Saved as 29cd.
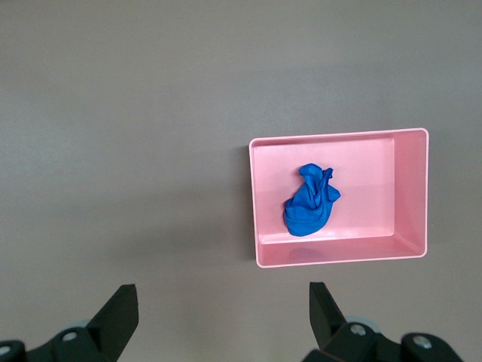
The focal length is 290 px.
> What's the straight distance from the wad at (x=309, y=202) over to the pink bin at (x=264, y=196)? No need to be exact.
Approx. 98 mm.
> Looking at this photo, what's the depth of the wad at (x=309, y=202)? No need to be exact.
Approx. 587 mm.
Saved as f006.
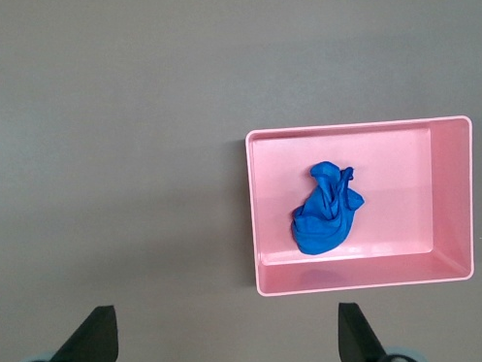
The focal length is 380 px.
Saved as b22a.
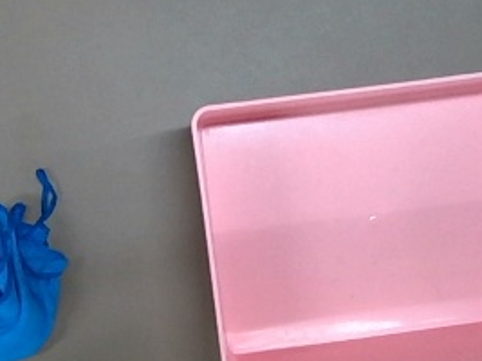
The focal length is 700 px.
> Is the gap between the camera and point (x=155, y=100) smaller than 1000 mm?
Yes.
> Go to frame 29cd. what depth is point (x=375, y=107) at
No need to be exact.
Approx. 604 mm.
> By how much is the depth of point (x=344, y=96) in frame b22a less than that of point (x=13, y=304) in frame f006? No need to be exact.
88 mm.
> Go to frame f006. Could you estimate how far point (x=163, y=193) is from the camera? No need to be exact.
Approx. 631 mm.
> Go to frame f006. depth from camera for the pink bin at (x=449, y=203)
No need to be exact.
Approx. 585 mm.
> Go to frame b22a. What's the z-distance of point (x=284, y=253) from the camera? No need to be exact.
Approx. 652 mm.
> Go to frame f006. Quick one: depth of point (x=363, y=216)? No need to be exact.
Approx. 632 mm.
